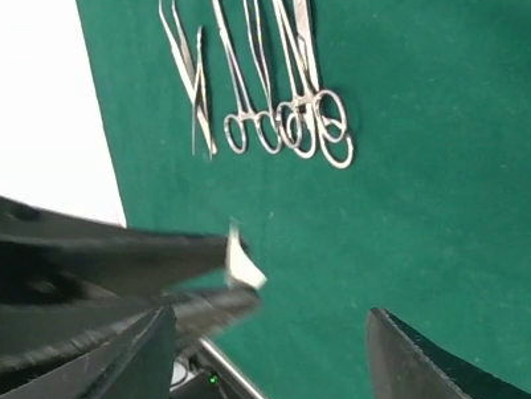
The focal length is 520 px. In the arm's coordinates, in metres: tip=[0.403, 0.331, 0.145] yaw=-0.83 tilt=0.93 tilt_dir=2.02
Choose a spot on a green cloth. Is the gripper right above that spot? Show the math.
Green cloth: at (507, 62)
Spot straight below the gripper: (517, 181)
Gap right in the image ≈ -0.015 m
Gap up in the image ≈ 0.044 m
Image right, in the arm's axes = (cos(yaw), sin(yaw)) = (cos(-0.83), sin(-0.83)) = (0.675, -0.738)
Image up, in the arm's axes = (-sin(yaw), cos(yaw)) = (0.738, 0.675)
Move = gap right × image right + gap up × image up = -0.015 × (0.675, -0.738) + 0.044 × (0.738, 0.675) = (0.022, 0.041) m
Goal = tip + move = (0.403, 0.331) + (0.022, 0.041) = (0.425, 0.372) m
Distance to move = √(0.022² + 0.041²) = 0.047 m
Lined up (within 0.02 m)? 0.047 ≥ 0.02, so no
